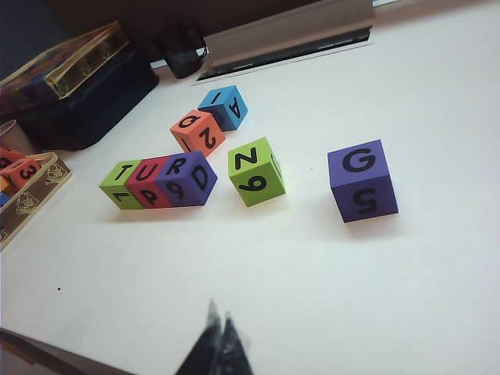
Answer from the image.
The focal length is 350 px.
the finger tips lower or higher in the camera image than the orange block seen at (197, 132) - Lower.
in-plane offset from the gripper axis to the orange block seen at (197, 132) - Left by 8.3 cm, down by 12.1 cm.
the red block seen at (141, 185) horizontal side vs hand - Left.
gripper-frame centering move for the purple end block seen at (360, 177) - Right by 9.7 cm, down by 7.3 cm.
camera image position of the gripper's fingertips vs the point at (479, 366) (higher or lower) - Higher.
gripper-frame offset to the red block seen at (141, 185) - Left by 14.4 cm, down by 15.9 cm, forward by 32.9 cm.
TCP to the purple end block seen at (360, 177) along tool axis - 20.7 cm.
